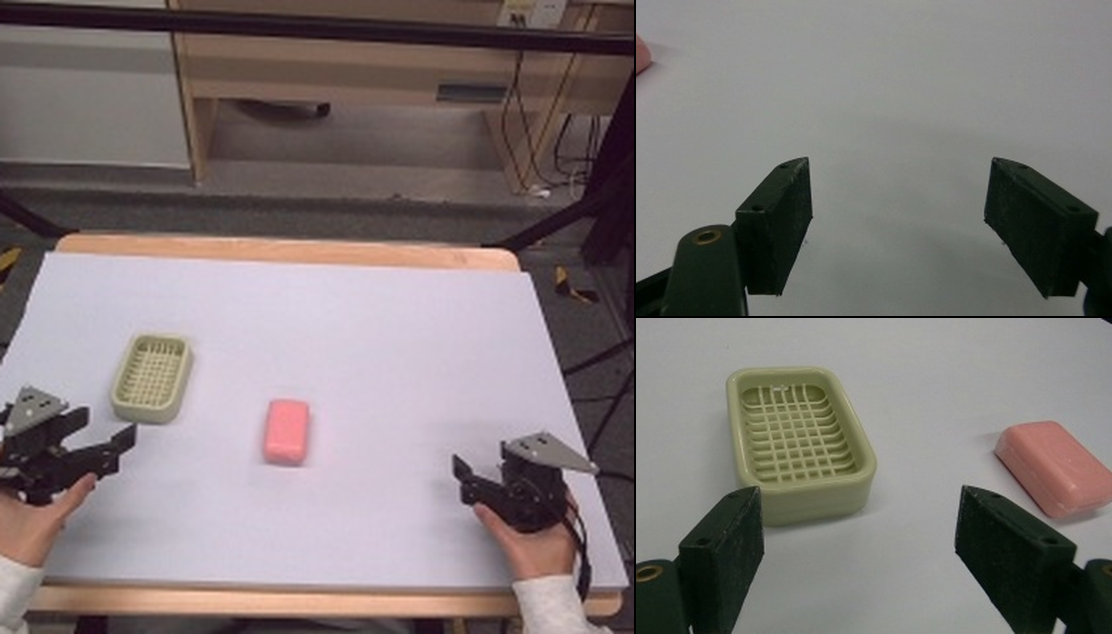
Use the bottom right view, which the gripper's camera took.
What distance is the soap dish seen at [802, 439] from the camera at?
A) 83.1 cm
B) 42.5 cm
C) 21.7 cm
C) 21.7 cm
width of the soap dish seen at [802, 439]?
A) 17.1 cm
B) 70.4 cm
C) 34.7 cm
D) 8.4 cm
D) 8.4 cm
